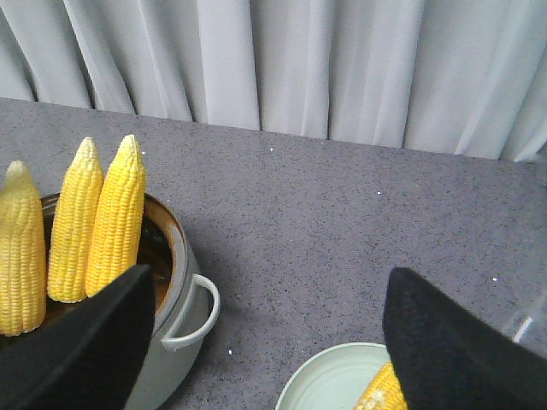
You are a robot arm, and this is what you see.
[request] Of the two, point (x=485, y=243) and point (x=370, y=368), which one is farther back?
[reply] The farther one is point (x=485, y=243).
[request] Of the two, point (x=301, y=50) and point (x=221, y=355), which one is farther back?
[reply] The farther one is point (x=301, y=50).
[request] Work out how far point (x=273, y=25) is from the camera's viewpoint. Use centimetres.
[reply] Approximately 62.8 cm.
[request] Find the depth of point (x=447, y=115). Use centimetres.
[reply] That's 66.0 cm.
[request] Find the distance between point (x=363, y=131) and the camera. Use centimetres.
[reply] It's roughly 71.0 cm from the lens.
